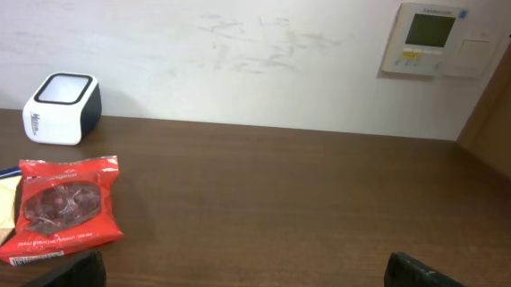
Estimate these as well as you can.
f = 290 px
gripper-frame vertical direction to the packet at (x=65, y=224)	down
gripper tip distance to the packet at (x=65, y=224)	26.7 cm
